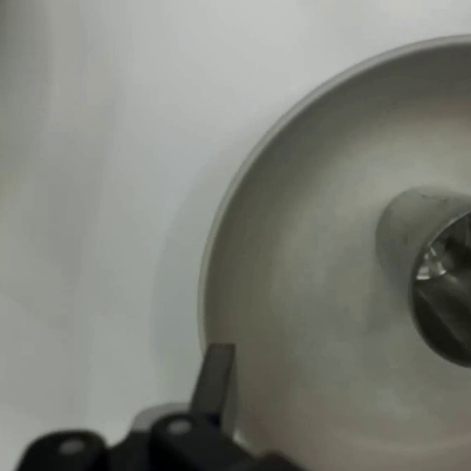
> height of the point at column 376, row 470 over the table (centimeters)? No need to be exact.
3
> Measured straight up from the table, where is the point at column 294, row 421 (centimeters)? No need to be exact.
3
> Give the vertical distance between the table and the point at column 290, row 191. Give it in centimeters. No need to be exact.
2
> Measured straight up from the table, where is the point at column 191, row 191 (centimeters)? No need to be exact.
0
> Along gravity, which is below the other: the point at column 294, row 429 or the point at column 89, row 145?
point at column 89, row 145
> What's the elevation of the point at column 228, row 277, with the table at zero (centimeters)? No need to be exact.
3
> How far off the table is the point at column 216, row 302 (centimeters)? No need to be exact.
4
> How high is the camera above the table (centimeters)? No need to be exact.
28
